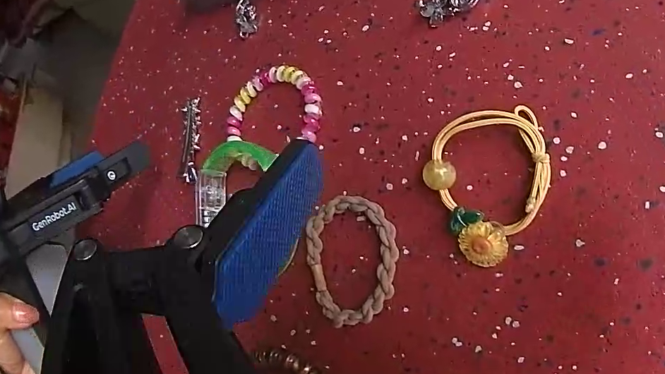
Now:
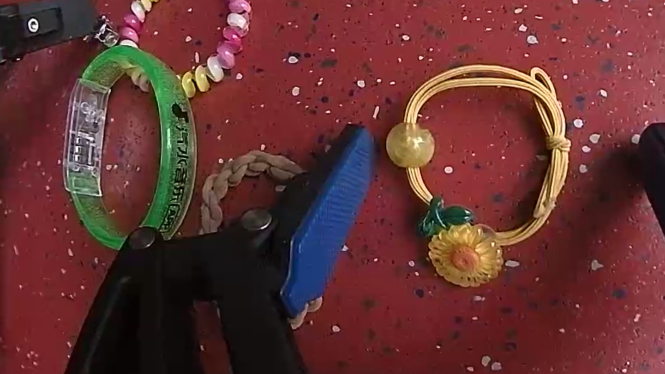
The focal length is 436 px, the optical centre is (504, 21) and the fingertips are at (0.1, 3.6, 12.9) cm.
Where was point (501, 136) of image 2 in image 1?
[502, 158]
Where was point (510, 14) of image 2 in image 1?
[501, 68]
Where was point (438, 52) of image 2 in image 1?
[454, 106]
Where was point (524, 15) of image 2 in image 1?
[510, 67]
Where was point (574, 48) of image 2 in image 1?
[550, 85]
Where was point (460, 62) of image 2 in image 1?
[468, 111]
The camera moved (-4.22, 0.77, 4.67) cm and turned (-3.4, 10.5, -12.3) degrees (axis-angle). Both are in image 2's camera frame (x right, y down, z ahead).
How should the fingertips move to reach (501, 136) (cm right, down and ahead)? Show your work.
Same point in image 1: (502, 158)
Lens distortion: small
With the camera's turn undone = (502, 158) rotated by (3.4, -10.5, 12.3) degrees = (396, 121)
Shift in x = 396 − 501 = -105 px
Pixels from centre = 396 − 504 = -108 px
Depth = (focal length × move right − pixels from centre × move ahead) / shift = (436 × (-4.22) − (-108) × 4.67) / (-105) = (-1839.92 − (-504.36)) / (-105) = -1335.56 / (-105) = 12.7 cm
Right of the camera = (x − centre x) × depth / focal length = (501 − 504) × 12.7 / 436 = -0.1 cm
Down from the camera = (y − centre y) × depth / focal length = (136 − 21) × 12.7 / 436 = 3.3 cm
From the fingertips = (right, down, depth) − fingertips = (-0.1, 3.3, 12.7) − (0.1, 3.6, 12.9) = (-0.2, -0.3, -0.2) cm
Between the fingers? yes
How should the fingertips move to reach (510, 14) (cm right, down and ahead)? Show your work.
Same point in image 1: (501, 68)
Lens distortion: small
With the camera's turn undone = (501, 68) rotated by (3.4, -10.5, 12.3) degrees = (413, 32)
Shift in x = 413 − 510 = -97 px
Pixels from centre = 413 − 504 = -91 px
Depth = (focal length × move right − pixels from centre × move ahead) / shift = (436 × (-4.22) − (-91) × 4.67) / (-97) = (-1839.92 − (-424.97)) / (-97) = -1414.95 / (-97) = 14.6 cm
Right of the camera = (x − centre x) × depth / focal length = (510 − 504) × 14.6 / 436 = 0.2 cm
Down from the camera = (y − centre y) × depth / focal length = (14 − 21) × 14.6 / 436 = -0.2 cm
From the fingertips = (right, down, depth) − fingertips = (0.2, -0.2, 14.6) − (0.1, 3.6, 12.9) = (0.1, -3.8, 1.7) cm
Between the fingers? no
